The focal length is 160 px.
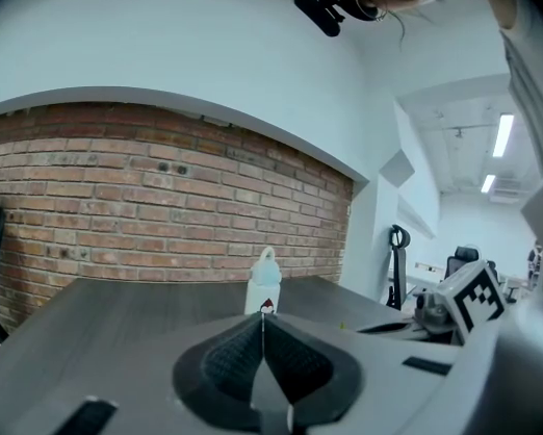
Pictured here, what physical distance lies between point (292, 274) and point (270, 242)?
23.0cm

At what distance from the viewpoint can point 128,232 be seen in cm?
43.6

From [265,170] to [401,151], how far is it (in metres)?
0.850

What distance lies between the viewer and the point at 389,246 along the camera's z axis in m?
1.002

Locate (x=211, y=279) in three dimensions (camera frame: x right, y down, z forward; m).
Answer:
(-0.248, 0.253, 0.589)

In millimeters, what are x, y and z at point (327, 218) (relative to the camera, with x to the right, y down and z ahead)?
(337, -1, 930)

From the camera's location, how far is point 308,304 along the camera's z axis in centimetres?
51.0

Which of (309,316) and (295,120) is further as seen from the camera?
(295,120)

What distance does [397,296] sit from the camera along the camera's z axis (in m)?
0.742

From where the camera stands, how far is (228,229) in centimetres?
62.9

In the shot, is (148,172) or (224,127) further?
(224,127)

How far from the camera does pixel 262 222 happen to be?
2.333ft

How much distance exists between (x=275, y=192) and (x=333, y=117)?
0.530 metres

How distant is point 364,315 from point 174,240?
0.750 meters

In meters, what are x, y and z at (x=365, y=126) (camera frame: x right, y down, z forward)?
(0.652, -0.648, 0.953)

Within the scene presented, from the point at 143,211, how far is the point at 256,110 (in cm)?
55.2

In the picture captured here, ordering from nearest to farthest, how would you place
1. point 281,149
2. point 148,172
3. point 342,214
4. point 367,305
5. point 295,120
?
1. point 148,172
2. point 367,305
3. point 295,120
4. point 281,149
5. point 342,214

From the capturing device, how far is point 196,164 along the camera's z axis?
22.12 inches

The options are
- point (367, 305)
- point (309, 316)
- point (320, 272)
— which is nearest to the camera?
point (309, 316)

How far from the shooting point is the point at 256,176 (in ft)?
2.275

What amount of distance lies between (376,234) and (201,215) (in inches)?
39.44

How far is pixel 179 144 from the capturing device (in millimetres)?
527

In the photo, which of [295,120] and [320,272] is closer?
[295,120]
